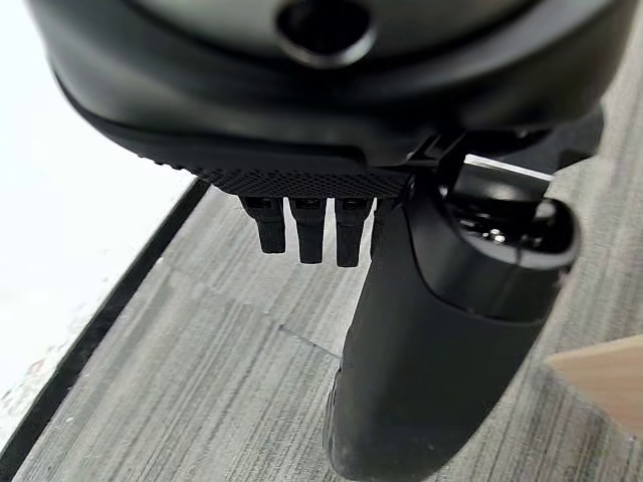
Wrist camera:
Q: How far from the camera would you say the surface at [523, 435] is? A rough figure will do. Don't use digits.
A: Forty-six centimetres
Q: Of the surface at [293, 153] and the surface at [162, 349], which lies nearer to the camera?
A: The surface at [293, 153]
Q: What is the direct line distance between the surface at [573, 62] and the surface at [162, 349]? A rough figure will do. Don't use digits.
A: Sixty-nine centimetres
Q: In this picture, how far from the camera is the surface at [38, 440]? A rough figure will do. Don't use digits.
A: Fifty-five centimetres
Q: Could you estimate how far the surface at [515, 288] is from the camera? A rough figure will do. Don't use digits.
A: Six centimetres
